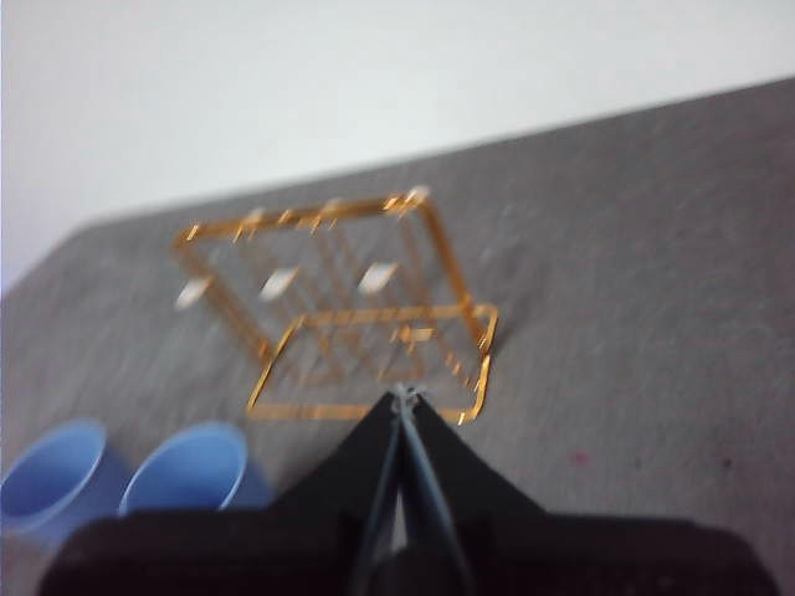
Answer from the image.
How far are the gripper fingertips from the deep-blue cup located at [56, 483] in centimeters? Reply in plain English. The distance from the fingertips to the deep-blue cup located at [56, 483] is 42 cm.
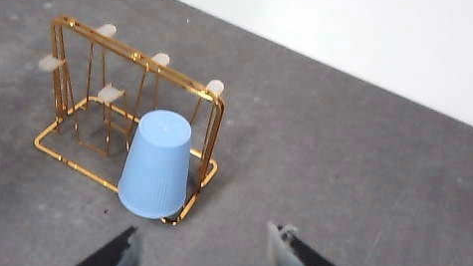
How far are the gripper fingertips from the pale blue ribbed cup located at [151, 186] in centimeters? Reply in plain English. The distance from the fingertips to the pale blue ribbed cup located at [151, 186] is 36 cm.
